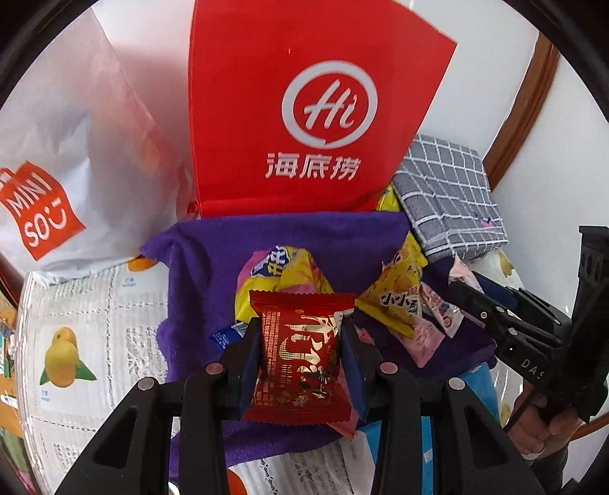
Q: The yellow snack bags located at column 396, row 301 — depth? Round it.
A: Around 20 centimeters.
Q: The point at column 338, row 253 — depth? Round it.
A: Around 27 centimeters.
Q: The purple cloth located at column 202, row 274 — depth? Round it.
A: Around 21 centimeters.
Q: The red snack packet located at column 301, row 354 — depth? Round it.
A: Around 10 centimeters.
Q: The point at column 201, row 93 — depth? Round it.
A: Around 12 centimeters.
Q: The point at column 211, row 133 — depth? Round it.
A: Around 15 centimeters.
